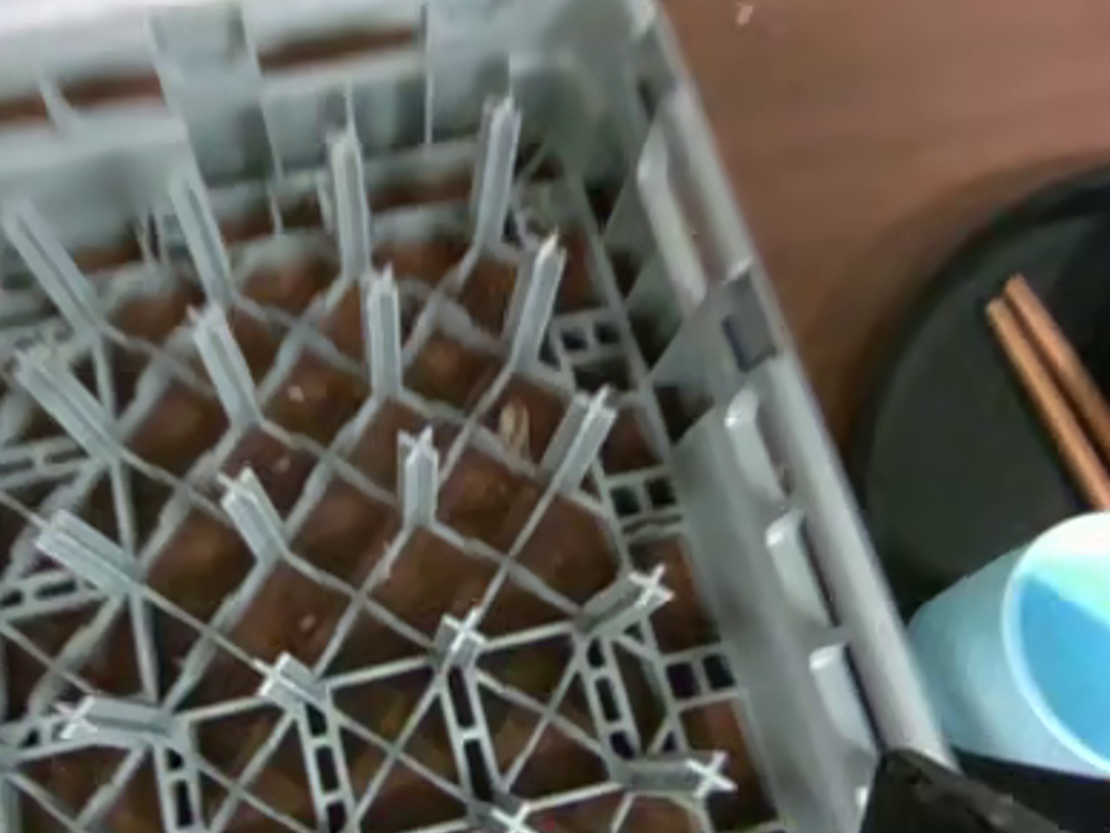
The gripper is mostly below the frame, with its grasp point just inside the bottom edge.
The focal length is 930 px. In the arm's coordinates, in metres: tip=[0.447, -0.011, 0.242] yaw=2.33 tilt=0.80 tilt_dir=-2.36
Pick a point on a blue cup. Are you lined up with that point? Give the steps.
Blue cup: pixel (1099, 648)
Where the gripper would land, going straight down: (423, 806)
Offset right in the image ~ 0.218 m
Offset up in the image ~ 0.050 m
Image right, in the arm's axes = (cos(yaw), sin(yaw)) = (cos(2.33), sin(2.33)) = (-0.688, 0.725)
Image up, in the arm's axes = (-sin(yaw), cos(yaw)) = (-0.725, -0.688)
Move = offset right * image right + offset up * image up = 0.218 * (-0.688, 0.725) + 0.050 * (-0.725, -0.688) = (-0.186, 0.124) m
Target = tip + move = (0.447, -0.011) + (-0.186, 0.124) = (0.261, 0.113) m
Length of the move = sqrt((-0.186)**2 + 0.124**2) = 0.224 m
Lined up (within 0.02 m)? 0.224 >= 0.02, so no
